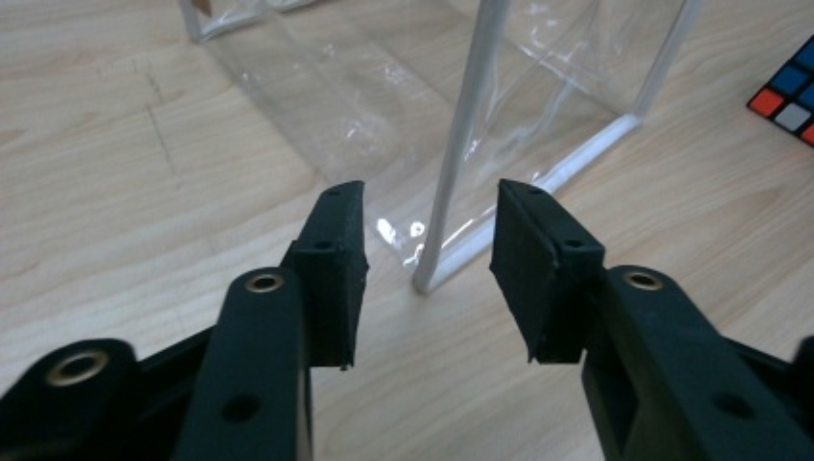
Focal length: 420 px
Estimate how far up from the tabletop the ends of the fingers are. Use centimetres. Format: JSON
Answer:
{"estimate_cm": 9.0}
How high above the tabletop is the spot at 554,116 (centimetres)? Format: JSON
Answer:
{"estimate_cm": 0.0}
